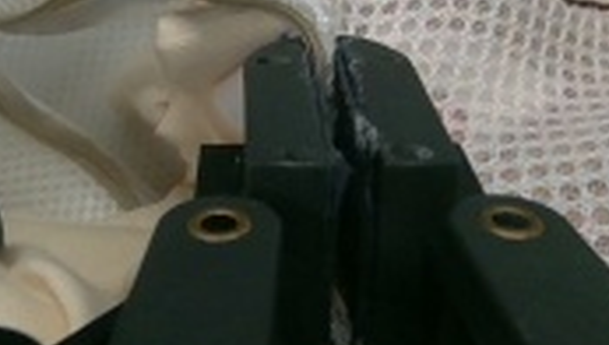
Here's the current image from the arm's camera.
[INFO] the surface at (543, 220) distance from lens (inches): 3.0
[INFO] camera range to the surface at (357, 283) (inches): 3.4
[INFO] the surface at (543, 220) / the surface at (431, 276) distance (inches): 0.5
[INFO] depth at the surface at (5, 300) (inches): 4.8
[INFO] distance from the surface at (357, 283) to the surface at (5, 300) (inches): 2.5
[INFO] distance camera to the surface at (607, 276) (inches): 2.7
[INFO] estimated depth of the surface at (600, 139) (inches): 5.3
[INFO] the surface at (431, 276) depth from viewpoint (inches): 3.2
